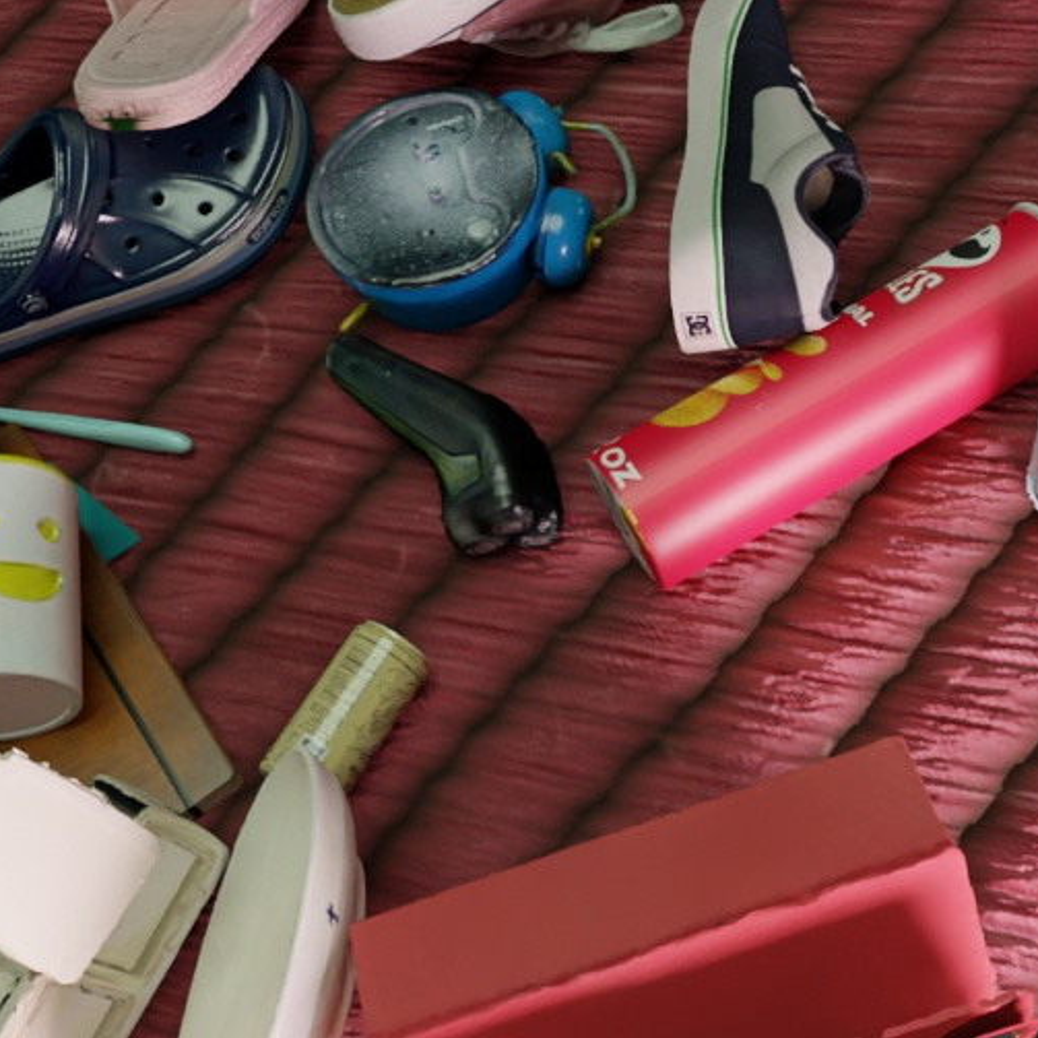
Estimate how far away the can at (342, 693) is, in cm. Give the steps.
Endpoints: (377, 621), (271, 773)
Physical span ≈ 8.0 cm
Span in the image = √((377 - 271)² + (773 - 621)²) = 185 px
Focal length ≈ 1890 px
Depth = focal length · physical span / span in the image = 1890 · 8.0 / 185 = 81.7 cm
